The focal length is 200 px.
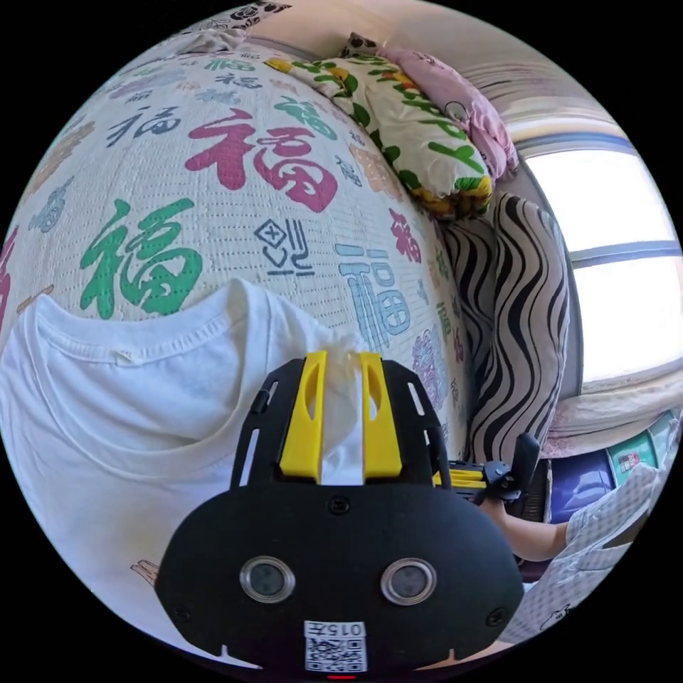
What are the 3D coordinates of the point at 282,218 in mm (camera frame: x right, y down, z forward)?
(-91, -191, 247)

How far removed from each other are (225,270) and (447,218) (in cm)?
115.0

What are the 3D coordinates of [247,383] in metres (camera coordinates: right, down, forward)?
(-0.104, 0.037, 0.197)

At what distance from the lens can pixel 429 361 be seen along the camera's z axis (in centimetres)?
52.1

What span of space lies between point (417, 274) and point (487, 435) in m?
0.713

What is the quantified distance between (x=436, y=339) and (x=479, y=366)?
53.6cm

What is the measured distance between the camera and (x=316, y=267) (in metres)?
0.285

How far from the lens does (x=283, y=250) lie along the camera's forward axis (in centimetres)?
24.6

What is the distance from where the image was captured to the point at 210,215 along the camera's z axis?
0.178 meters

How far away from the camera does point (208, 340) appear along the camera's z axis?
6.93 inches

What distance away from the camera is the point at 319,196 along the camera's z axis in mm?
306

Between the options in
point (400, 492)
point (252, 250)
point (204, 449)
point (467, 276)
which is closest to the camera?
point (400, 492)

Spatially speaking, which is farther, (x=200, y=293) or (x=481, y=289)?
(x=481, y=289)

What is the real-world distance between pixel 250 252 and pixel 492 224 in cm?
105.9

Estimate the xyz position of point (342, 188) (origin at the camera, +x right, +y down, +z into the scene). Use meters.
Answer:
(-0.004, -0.351, 0.357)

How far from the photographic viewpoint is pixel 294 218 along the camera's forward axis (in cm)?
26.3

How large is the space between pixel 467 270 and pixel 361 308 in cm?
84.9

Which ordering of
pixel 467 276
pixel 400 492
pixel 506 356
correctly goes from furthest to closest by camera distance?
pixel 467 276
pixel 506 356
pixel 400 492

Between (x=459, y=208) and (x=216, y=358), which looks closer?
(x=216, y=358)

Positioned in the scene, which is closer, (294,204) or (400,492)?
(400,492)

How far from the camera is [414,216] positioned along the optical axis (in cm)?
64.1

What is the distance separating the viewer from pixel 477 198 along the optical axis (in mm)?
684

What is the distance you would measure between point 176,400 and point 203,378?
0.118 ft
